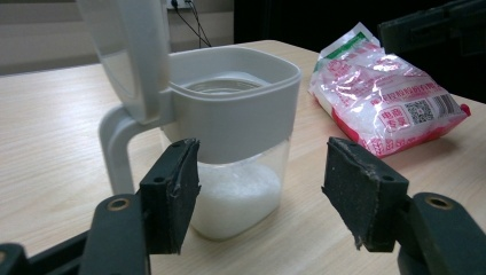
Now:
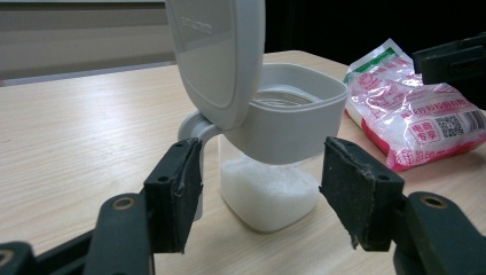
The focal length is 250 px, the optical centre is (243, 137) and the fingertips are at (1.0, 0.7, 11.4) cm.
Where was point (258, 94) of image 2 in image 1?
[206, 83]
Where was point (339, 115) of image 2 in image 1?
[294, 101]
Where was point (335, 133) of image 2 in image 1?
[291, 122]
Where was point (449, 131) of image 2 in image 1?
[419, 117]
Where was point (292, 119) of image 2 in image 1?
[233, 109]
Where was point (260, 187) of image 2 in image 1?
[205, 190]
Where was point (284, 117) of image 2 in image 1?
[221, 106]
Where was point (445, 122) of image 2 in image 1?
[415, 107]
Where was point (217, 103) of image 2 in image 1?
[130, 94]
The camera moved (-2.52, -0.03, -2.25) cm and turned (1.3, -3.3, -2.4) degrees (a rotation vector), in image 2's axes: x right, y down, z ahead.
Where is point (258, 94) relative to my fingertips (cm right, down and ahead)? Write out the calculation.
In image 1: (206, 83)
Lens distortion: small
Corrected for the turn = (206, 83) rotated by (-1.3, 3.3, 2.4) degrees = (223, 88)
Disparity in x = 223 - 258 = -35 px
Pixels from centre = 223 - 243 = -20 px
Depth = (focal length · move right - pixels from centre · move ahead) / disparity = (250 · (-2.52) - (-20) · (-2.25)) / (-35) = (-630 - 45) / (-35) = -675 / (-35) = 19.3 cm
Right of the camera = (x - centre x) · depth / focal length = (258 - 243) · 19.3 / 250 = 1.2 cm
Down from the camera = (y - centre y) · depth / focal length = (94 - 137) · 19.3 / 250 = -3.3 cm
From the fingertips = (right, down, depth) - fingertips = (1.2, -3.3, 19.3) - (1.0, 0.7, 11.4) = (0.2, -4.0, 7.9) cm
Between the fingers? no
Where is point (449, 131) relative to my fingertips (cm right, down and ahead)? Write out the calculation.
In image 1: (419, 117)
Lens distortion: small
Corrected for the turn = (419, 117) rotated by (-1.3, 3.3, 2.4) degrees = (442, 130)
Disparity in x = 442 - 449 = -7 px, too small to triangulate
Depth ≈ 24.4 cm
Right of the camera ≈ 20.5 cm
Down from the camera ≈ -0.6 cm
From the fingertips = (right, down, depth) - fingertips = (20.5, -0.6, 24.4) - (1.0, 0.7, 11.4) = (19.5, -1.3, 13.0) cm
Between the fingers? no
